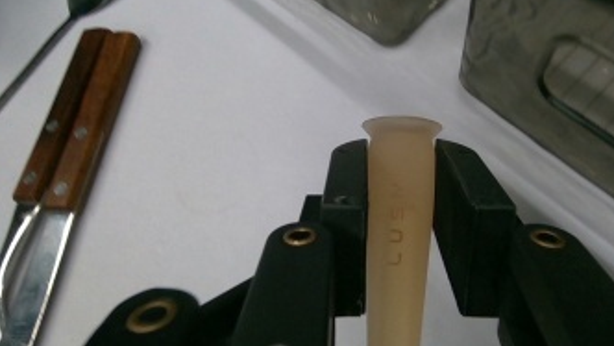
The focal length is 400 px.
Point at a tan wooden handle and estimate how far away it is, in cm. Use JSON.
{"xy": [73, 176], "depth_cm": 17.8}
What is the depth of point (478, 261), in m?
0.07
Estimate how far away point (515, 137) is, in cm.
16.4
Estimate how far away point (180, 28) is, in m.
0.22
